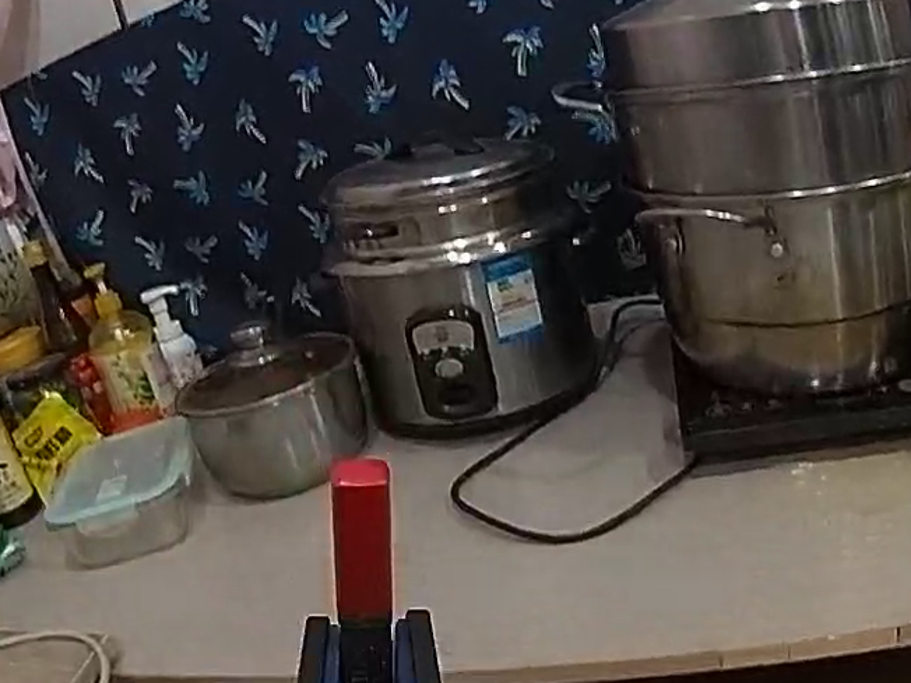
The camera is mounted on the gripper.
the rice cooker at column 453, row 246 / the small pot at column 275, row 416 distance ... 23 cm
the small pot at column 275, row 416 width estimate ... 17 cm
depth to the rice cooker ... 76 cm
